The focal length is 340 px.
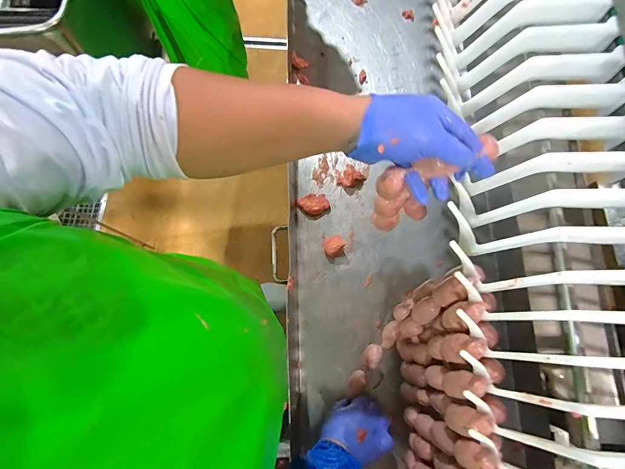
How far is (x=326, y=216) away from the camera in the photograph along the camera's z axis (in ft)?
2.428

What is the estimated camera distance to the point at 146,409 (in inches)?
7.85

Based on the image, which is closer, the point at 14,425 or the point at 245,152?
the point at 14,425

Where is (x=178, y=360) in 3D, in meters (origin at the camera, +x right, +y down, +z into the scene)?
(-0.094, 0.088, 0.240)

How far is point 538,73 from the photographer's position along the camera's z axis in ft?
1.265

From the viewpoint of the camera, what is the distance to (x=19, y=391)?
15.2cm

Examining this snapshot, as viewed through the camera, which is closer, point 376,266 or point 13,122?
point 13,122

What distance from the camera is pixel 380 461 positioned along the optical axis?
62.9 centimetres

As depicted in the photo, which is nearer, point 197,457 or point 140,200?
point 197,457

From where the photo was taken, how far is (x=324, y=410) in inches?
24.98

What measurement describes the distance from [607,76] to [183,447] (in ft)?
1.721

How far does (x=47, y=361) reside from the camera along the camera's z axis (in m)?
0.167

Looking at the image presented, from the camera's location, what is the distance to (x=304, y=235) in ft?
2.396

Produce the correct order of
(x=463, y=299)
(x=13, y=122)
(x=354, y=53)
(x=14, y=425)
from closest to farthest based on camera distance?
(x=14, y=425) < (x=13, y=122) < (x=463, y=299) < (x=354, y=53)

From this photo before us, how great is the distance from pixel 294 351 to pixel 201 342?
417 millimetres

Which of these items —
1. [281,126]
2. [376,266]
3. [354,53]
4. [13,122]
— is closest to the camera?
[13,122]

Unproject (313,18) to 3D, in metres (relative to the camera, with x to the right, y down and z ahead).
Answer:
(0.002, -0.528, 0.840)

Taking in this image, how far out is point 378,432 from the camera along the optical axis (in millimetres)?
557

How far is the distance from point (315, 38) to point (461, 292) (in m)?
0.720

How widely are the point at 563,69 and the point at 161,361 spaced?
19.02 inches

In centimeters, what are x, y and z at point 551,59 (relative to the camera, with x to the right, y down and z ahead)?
(26.0, -19.0, 37.4)

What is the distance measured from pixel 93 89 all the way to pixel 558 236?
0.426 metres

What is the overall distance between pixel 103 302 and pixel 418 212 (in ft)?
1.511
